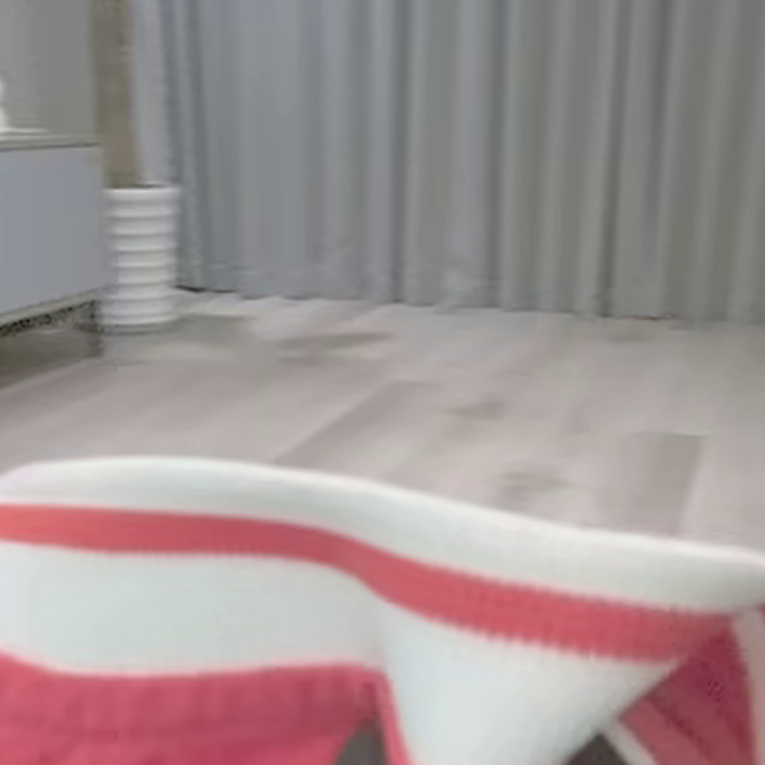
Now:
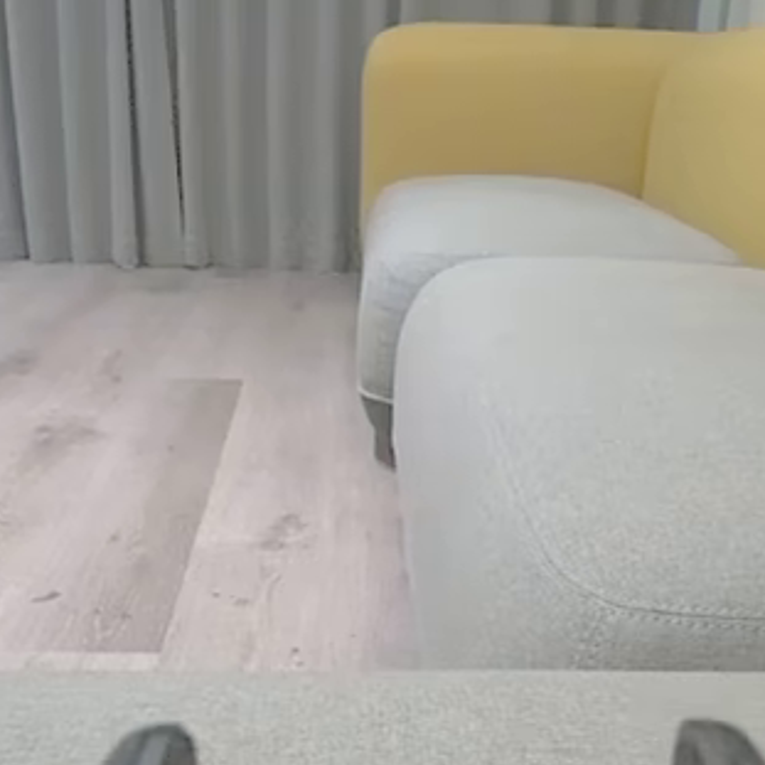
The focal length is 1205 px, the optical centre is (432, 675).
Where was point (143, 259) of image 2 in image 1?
[607, 310]
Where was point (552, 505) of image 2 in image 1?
out of view
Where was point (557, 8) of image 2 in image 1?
out of view
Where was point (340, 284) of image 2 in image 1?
out of view
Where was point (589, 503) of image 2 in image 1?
out of view
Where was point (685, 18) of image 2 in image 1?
out of view
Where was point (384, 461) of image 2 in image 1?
out of view
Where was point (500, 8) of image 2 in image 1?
out of view
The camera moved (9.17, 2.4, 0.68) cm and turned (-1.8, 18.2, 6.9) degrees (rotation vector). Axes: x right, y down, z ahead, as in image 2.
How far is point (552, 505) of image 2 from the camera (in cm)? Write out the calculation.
Match in image 1: out of view, so can't triangulate
Depth by eye ≈ 73.3 cm
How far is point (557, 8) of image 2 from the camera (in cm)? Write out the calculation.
Match in image 1: out of view, so can't triangulate
Depth by eye ≈ 336.1 cm
